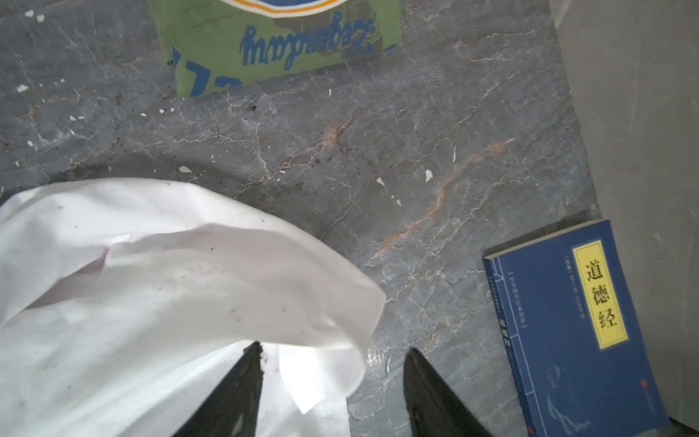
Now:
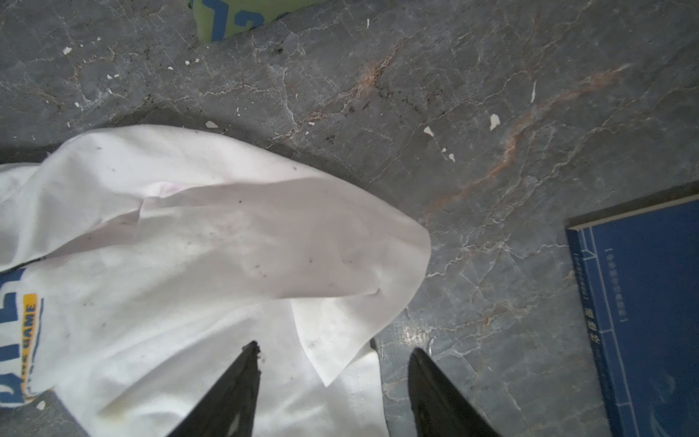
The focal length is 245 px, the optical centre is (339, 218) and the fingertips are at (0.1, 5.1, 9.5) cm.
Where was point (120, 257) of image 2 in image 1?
[85, 312]
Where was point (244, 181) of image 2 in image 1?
[216, 223]
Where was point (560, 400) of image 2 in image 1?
[488, 397]
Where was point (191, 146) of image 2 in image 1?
[162, 199]
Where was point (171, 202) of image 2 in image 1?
[140, 248]
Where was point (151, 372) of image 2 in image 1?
[125, 430]
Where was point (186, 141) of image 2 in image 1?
[157, 194]
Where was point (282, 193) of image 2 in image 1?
[252, 242]
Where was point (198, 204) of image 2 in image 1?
[168, 248]
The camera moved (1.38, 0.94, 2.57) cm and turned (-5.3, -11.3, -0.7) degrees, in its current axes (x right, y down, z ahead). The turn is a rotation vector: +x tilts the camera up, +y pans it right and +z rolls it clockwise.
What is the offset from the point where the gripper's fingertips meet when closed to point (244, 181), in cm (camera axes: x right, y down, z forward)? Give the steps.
In image 1: (216, 223)
Lens distortion: small
With the camera's turn undone = (216, 223) rotated by (5.3, 11.3, 0.7) degrees = (272, 200)
Shift in x = 272 − 244 = 28 px
Pixels from centre = 272 − 339 = -67 px
Depth = (focal length × move right − pixels from centre × move ahead) / shift = (245 × 1.38 − (-67) × 2.57) / 28 = (338.1 − (-172.19)) / 28 = 510.29 / 28 = 18.2 cm
Right of the camera ≈ -7.1 cm
Down from the camera ≈ -2.6 cm
Offset = (right, down, depth) − fingertips = (-7.1, -2.6, 18.2) − (0.1, 5.1, 9.5) = (-7.2, -7.7, 8.7) cm
Would the fingertips close on that exact spot? no
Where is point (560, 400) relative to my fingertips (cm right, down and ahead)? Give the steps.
In image 1: (488, 397)
Lens distortion: small, but non-square pixels can throw off triangulation
Depth by eye ≈ 18.3 cm
Right of the camera ≈ 16.5 cm
Down from the camera ≈ 12.7 cm
Offset = (right, down, depth) − fingertips = (16.5, 12.7, 18.3) − (0.1, 5.1, 9.5) = (16.4, 7.6, 8.8) cm
Would the fingertips close on that exact spot? no
